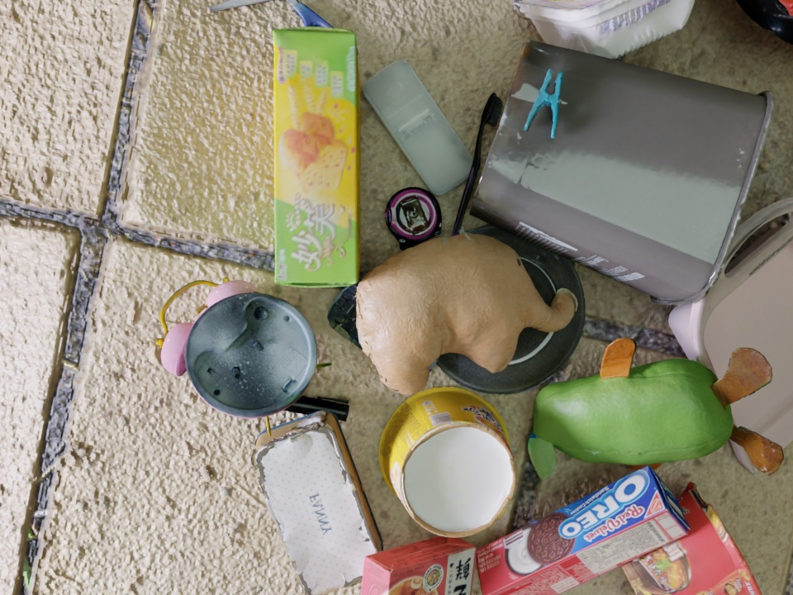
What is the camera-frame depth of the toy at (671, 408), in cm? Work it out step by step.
Edge pixels: (529, 453), (782, 447)
Real size parallel to the image plane ~ 24.8 cm
Apparent size = sqrt((782 - 529)**2 + (453 - 447)**2) = 253 px
Focal length ~ 760 px
Depth = focal length * real size / apparent size = 760 * 24.8 / 253 = 74.5 cm
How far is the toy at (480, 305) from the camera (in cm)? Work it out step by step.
Edge pixels: (361, 348), (572, 292)
Real size parallel to the image plane ~ 21.0 cm
Apparent size = sqrt((572 - 361)**2 + (348 - 292)**2) = 218 px
Depth = focal length * real size / apparent size = 760 * 21.0 / 218 = 73.2 cm
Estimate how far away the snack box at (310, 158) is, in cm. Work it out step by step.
Edge pixels: (315, 27), (317, 286)
Real size parallel to the image plane ~ 23.4 cm
Apparent size = sqrt((317 - 315)**2 + (286 - 27)**2) = 259 px
Depth = focal length * real size / apparent size = 760 * 23.4 / 259 = 68.7 cm
